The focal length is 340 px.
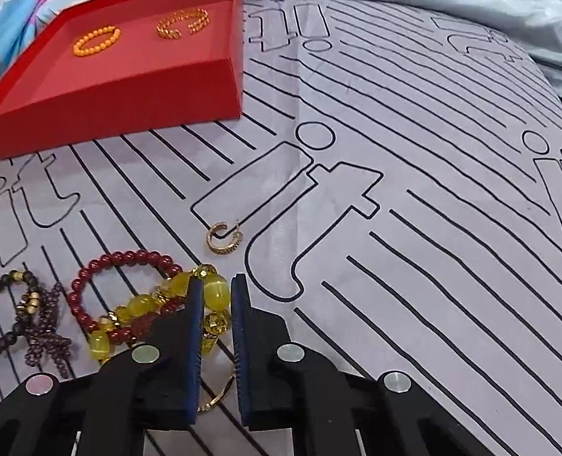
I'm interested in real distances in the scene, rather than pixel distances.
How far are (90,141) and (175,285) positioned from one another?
6.09 inches

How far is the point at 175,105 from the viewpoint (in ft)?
0.701

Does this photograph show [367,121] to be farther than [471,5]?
No

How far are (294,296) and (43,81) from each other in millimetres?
365

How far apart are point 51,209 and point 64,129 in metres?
0.067

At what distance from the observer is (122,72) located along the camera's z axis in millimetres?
283

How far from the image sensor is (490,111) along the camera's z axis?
0.225 metres

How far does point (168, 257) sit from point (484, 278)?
16.9 centimetres

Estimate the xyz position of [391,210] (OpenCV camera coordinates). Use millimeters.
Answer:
(62, -9, 185)

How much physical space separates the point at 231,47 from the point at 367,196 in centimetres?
12.8

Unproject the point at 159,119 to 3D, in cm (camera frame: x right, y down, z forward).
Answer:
(-8.3, -7.6, 22.2)

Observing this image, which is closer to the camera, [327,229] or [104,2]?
[327,229]

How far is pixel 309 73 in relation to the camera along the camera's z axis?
0.254 meters

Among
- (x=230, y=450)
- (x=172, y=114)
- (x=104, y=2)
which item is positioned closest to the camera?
(x=230, y=450)

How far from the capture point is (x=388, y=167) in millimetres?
201

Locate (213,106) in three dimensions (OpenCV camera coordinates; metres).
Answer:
(-0.044, -0.082, 0.218)

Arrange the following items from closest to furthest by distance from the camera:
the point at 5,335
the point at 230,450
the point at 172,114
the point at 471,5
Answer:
the point at 230,450, the point at 5,335, the point at 172,114, the point at 471,5

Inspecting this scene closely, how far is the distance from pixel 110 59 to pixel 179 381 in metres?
0.352

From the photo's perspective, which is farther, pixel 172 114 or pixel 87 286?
pixel 172 114

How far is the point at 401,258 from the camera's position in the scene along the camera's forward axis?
0.170 meters

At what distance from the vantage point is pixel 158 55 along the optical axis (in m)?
0.293

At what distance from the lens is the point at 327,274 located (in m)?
0.169

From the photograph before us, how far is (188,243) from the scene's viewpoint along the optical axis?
0.599ft
